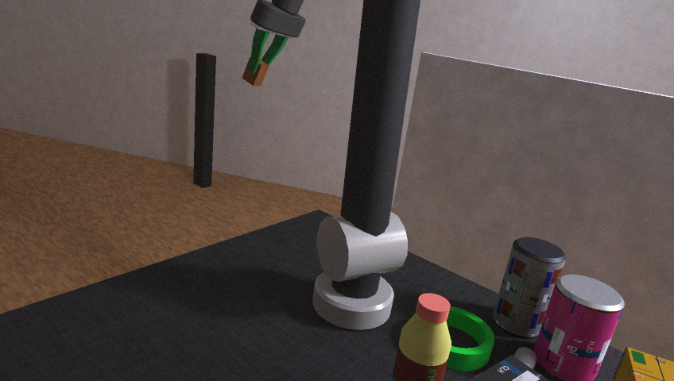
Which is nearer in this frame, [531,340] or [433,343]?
[433,343]

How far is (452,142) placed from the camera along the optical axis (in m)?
1.08

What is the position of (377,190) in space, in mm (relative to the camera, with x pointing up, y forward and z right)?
(0, 569, 48)

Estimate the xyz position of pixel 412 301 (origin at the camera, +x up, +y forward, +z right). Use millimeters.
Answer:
(-160, 691, 108)

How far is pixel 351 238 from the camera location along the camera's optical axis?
57.2 cm

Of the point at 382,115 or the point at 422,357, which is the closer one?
the point at 422,357

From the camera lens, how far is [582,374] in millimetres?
559

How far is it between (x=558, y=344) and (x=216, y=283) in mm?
444

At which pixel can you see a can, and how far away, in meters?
(578, 328), 0.543 meters

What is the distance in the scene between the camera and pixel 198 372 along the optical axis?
509mm

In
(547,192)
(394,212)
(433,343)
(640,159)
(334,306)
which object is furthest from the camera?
(394,212)

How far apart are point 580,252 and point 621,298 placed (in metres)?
0.42

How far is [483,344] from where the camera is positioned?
22.73 inches

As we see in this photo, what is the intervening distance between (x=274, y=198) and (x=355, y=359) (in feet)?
8.03

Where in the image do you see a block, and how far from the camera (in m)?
[257, 74], 0.888 m

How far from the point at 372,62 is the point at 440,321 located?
281 millimetres

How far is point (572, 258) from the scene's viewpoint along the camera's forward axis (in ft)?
3.13

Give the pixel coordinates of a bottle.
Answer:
(424, 342)

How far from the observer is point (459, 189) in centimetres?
108.7

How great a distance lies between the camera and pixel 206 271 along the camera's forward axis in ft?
2.29
